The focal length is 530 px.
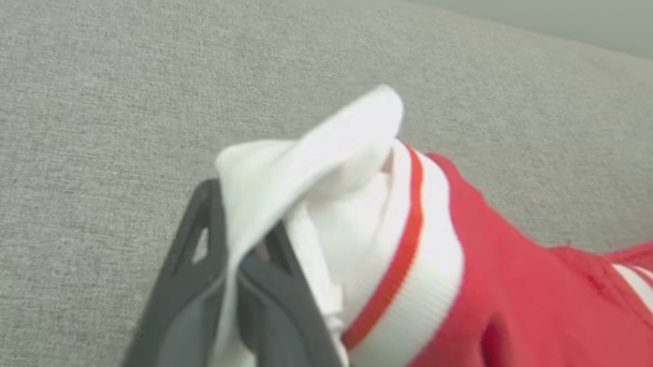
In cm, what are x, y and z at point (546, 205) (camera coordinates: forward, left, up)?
(29.1, -10.7, -1.0)

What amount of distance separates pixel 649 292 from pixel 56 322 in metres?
0.18

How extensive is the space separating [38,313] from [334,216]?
0.11 meters

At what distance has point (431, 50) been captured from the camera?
14.55 inches

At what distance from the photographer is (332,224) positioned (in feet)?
0.34

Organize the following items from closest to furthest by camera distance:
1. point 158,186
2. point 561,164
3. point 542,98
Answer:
1. point 158,186
2. point 561,164
3. point 542,98

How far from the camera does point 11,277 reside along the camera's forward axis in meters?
0.16

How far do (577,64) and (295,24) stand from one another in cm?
24.7

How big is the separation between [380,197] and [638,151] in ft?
1.04

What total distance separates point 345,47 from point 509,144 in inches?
4.25

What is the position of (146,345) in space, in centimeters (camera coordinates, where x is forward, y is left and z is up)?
(6.5, 2.3, -2.1)

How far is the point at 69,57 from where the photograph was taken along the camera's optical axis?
0.23 meters

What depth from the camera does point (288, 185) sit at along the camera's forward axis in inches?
3.56

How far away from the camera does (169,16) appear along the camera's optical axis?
28.3 centimetres

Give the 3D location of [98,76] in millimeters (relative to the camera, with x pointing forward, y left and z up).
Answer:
(229, 106, 51)

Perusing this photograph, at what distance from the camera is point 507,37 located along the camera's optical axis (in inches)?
17.70

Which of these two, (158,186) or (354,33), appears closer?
(158,186)

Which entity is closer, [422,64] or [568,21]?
[422,64]

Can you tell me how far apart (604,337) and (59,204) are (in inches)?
6.78

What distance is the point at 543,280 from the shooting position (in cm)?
14.7

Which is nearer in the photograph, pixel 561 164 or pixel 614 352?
pixel 614 352

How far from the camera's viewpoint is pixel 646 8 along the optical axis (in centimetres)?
75.1

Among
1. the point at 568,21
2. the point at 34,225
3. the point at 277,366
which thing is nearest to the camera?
the point at 277,366
